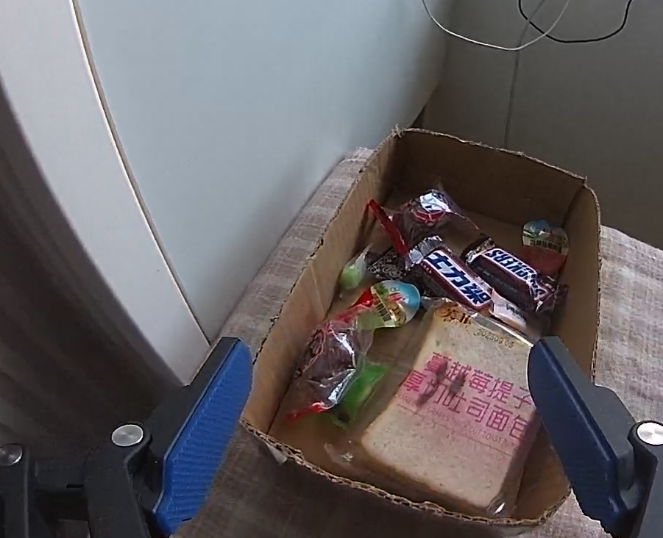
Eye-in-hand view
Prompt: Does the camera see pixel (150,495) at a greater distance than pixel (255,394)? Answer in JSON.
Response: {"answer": false}

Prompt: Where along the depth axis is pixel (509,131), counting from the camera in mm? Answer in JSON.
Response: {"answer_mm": 713}

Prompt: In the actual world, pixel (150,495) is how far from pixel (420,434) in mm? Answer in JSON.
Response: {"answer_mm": 182}

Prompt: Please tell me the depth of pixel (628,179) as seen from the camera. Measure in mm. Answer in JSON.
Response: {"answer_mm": 655}

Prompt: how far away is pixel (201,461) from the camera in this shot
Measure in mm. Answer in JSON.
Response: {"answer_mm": 85}

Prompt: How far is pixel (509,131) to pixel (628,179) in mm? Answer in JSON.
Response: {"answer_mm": 236}

